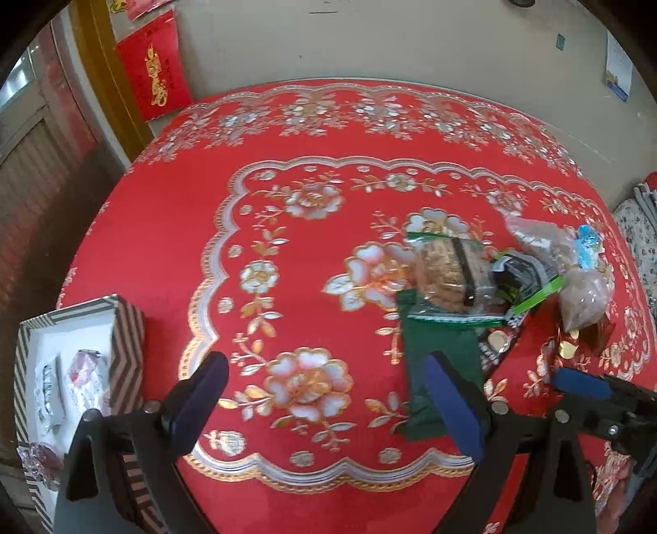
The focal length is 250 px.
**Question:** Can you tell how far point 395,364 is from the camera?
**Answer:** around 14.3cm

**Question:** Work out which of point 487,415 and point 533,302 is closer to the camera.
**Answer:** point 487,415

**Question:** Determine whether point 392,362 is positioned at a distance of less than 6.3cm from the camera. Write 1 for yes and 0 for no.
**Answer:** 0

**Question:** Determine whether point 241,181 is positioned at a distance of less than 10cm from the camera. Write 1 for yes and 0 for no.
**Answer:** 0

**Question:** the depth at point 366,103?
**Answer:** around 31.1cm

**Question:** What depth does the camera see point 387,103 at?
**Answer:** around 31.3cm

